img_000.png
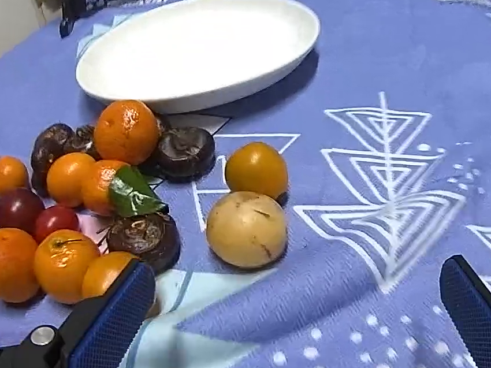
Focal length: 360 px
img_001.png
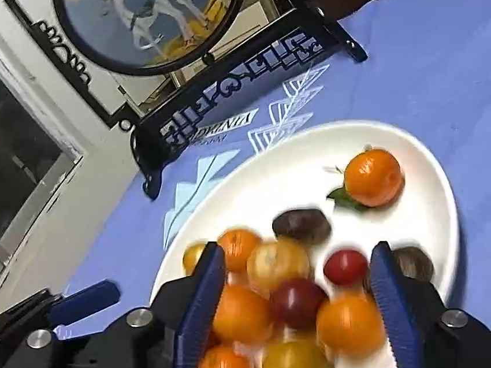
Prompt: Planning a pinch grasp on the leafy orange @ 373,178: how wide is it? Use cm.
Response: about 4.4 centimeters

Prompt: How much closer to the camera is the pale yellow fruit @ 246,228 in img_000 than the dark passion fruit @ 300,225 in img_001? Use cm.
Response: 8.2 centimeters

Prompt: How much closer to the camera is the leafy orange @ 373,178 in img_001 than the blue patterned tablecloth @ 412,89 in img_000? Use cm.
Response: 7.4 centimeters

